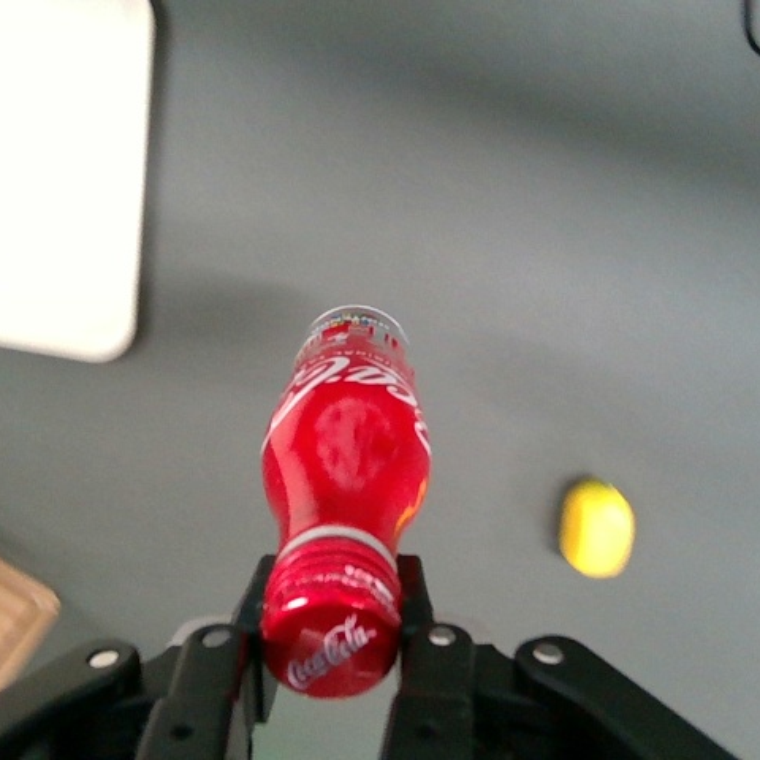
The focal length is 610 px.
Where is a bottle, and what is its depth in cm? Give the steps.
Pixel: (344, 447)
Edge pixels: (267, 501), (419, 502)
Size in pixels = √((419 − 267)² + (502 − 501)²) = 152 px
True size ≈ 4.1 cm
Distance = focal length × true size ÷ size in pixels = 610 × 4.1 ÷ 152 = 16.5 cm
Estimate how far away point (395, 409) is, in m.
0.17
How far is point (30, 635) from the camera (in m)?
0.50
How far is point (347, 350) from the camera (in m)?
0.20
